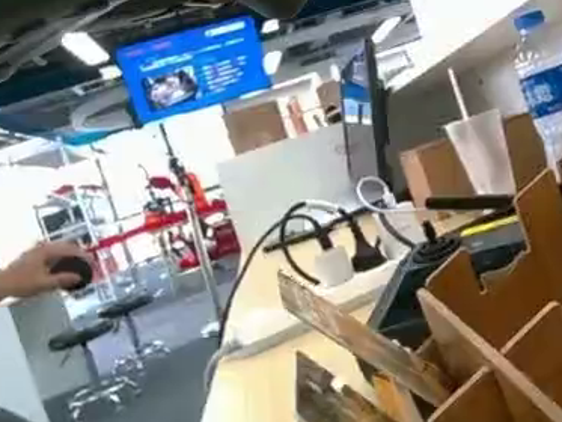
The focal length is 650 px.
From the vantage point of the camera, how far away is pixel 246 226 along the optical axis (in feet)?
5.451

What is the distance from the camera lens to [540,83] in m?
0.623

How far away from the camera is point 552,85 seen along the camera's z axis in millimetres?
617

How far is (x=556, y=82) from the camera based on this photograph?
615 millimetres

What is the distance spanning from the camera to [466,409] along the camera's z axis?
17.1 centimetres

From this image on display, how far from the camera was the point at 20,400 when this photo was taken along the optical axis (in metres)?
3.160

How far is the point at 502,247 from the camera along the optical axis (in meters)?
0.399
